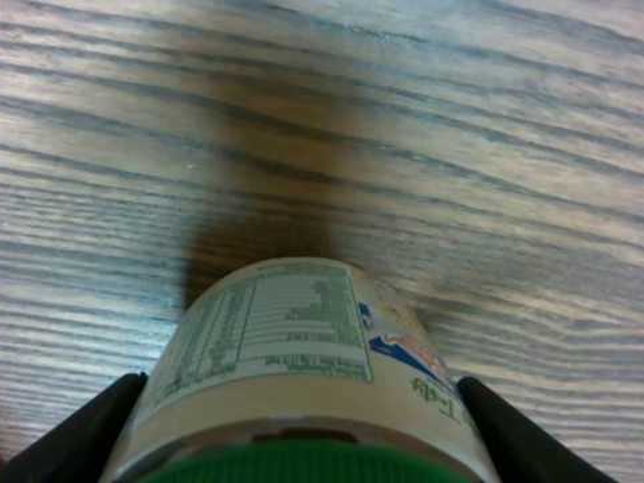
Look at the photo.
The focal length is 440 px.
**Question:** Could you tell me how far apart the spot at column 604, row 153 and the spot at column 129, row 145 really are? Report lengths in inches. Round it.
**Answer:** Approx. 4 inches

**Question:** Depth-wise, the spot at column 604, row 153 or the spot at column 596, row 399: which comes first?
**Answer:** The spot at column 604, row 153

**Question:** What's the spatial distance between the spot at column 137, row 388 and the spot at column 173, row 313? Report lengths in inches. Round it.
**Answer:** Approx. 1 inch

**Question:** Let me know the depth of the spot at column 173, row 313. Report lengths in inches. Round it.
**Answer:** Approx. 4 inches

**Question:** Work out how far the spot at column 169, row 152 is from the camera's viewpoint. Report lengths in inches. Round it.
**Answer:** Approx. 4 inches

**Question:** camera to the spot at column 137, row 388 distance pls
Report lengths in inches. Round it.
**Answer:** Approx. 3 inches

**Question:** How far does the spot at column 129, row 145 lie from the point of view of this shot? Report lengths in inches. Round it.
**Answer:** Approx. 4 inches

